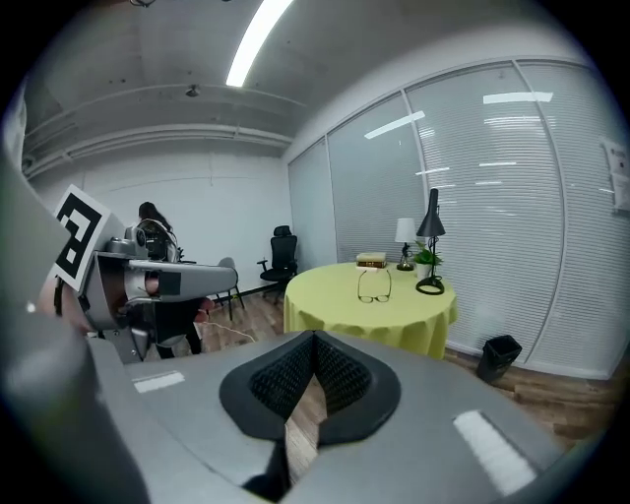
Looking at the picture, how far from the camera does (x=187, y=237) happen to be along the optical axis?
73.70 inches

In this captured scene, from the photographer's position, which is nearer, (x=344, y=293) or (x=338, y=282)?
(x=344, y=293)

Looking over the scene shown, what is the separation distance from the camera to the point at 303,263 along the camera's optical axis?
2649 millimetres

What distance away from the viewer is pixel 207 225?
6.695ft

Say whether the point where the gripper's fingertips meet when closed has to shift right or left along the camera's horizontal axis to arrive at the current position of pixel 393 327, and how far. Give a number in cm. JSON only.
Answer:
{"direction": "right", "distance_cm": 26.5}

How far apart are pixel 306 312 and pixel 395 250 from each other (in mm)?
1115

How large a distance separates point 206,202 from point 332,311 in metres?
2.55

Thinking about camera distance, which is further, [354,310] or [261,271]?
[261,271]

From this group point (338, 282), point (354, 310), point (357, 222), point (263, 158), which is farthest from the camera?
point (263, 158)

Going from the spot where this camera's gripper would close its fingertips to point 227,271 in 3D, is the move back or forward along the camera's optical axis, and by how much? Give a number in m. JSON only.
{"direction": "forward", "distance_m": 0.035}

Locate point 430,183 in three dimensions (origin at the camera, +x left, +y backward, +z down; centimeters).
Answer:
(-92.9, -94.7, -57.6)

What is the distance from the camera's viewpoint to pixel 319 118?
1.72 m

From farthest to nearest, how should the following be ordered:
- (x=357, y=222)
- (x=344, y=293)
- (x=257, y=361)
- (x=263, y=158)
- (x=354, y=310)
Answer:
(x=263, y=158)
(x=357, y=222)
(x=344, y=293)
(x=354, y=310)
(x=257, y=361)

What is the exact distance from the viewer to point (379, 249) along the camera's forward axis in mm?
1442

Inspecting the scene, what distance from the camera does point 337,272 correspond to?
1.11 meters

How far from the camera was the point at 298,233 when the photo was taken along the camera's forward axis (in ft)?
8.60

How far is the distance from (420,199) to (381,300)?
0.99m

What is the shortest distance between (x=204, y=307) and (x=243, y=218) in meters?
2.57

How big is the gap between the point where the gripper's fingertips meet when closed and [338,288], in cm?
71.6

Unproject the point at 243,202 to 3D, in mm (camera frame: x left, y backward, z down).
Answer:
(1228, -2330, -910)

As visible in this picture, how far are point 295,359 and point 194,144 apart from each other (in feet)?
10.64

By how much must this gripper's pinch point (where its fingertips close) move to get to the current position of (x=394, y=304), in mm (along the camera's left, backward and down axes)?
(-338, -456, 155)

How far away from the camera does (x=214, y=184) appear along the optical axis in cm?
203.2

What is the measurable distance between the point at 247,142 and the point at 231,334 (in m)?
3.14

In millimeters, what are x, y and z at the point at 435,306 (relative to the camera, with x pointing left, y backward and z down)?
(-489, -487, 209)

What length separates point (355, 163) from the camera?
4.814ft
